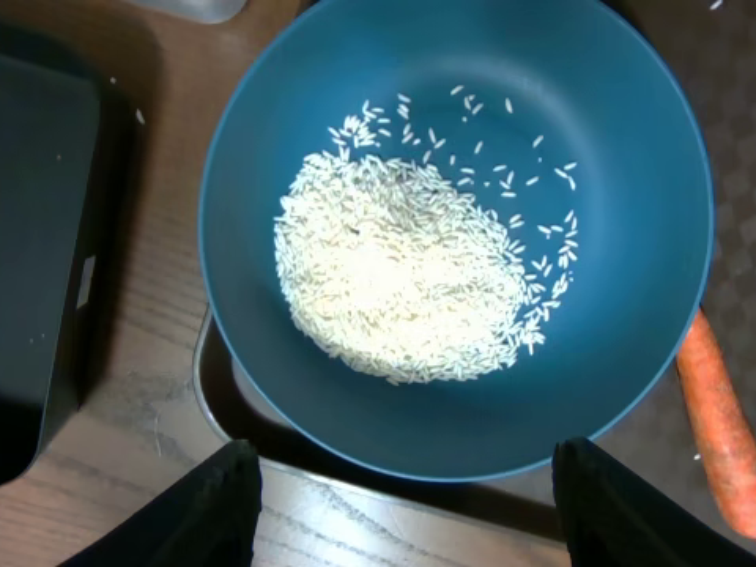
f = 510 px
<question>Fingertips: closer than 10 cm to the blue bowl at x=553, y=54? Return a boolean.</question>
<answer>false</answer>
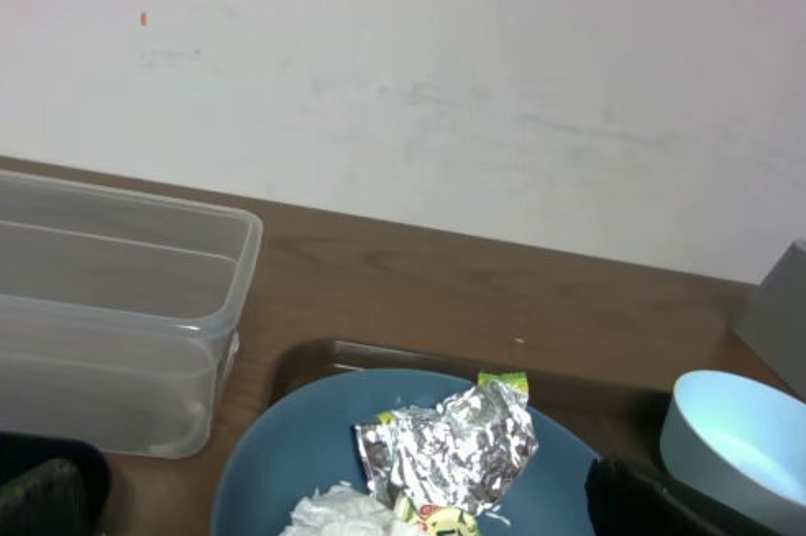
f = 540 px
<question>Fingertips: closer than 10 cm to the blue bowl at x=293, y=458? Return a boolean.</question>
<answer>false</answer>
